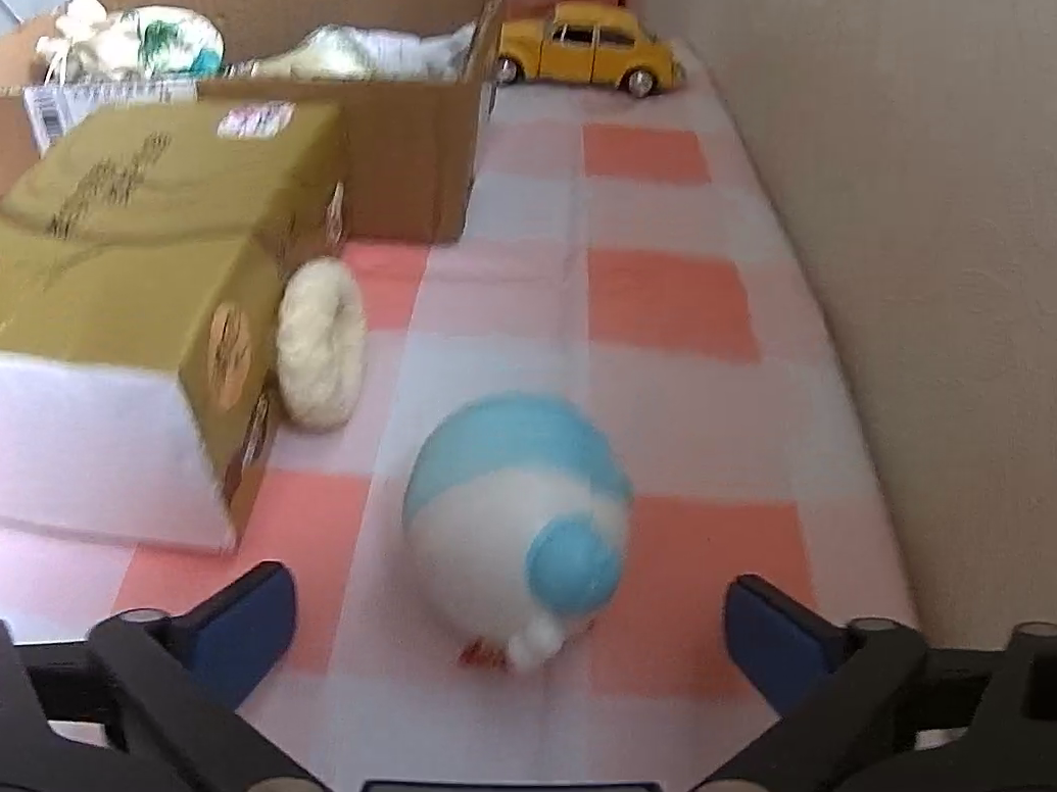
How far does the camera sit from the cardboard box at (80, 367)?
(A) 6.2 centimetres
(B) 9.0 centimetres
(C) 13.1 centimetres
C
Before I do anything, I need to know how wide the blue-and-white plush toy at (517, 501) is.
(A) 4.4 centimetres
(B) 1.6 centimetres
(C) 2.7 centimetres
A
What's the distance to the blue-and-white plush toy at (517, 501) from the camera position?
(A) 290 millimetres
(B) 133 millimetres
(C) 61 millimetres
B
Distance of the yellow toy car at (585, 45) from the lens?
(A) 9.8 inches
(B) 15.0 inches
B
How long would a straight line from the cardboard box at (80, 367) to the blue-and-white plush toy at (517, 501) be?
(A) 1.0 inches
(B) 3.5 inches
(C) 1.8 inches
B
